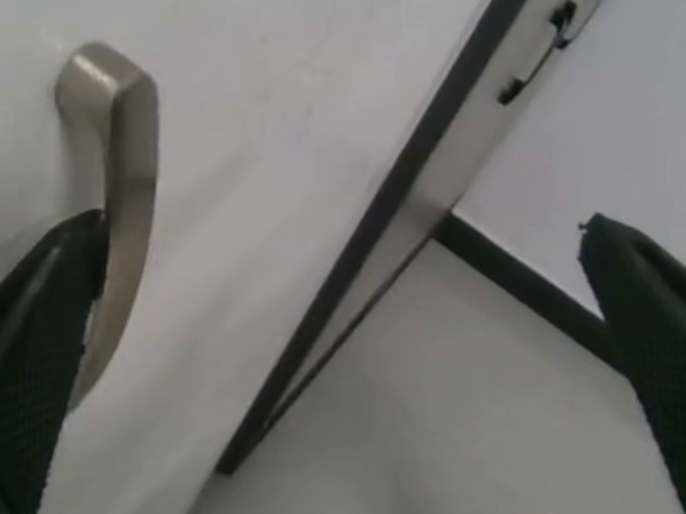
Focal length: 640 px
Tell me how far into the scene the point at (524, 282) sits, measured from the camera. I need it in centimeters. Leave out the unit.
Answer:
127.5
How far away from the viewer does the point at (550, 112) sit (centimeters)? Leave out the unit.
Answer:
123.2
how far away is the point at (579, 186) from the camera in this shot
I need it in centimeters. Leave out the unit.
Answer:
126.1
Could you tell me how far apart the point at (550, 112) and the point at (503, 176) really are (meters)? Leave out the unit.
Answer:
0.155
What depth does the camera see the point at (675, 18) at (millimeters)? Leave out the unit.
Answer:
1088
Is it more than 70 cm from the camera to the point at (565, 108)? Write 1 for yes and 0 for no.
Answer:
1
